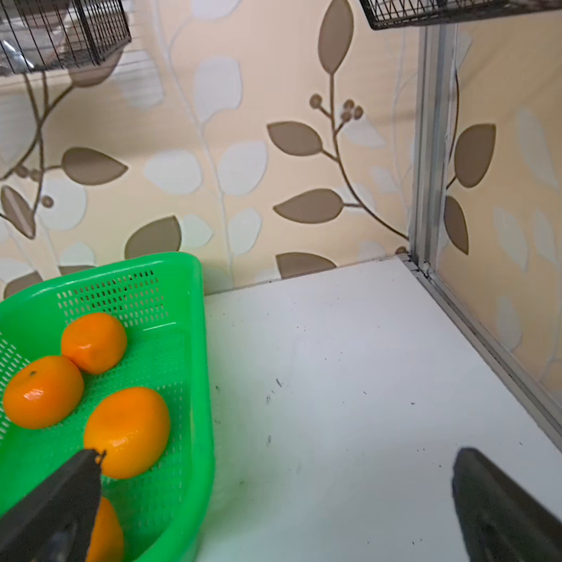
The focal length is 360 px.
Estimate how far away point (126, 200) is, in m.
0.524
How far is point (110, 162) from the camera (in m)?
0.497
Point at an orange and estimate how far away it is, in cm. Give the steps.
Pixel: (127, 425)
Opposite edges: (106, 398), (153, 464)
Apparent size = sqrt((153 - 106)^2 + (464 - 398)^2) = 81 px
Actual size: about 7.3 cm
Depth = focal length * actual size / apparent size = 360 * 7.3 / 81 = 32.4 cm
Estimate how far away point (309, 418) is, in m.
0.363
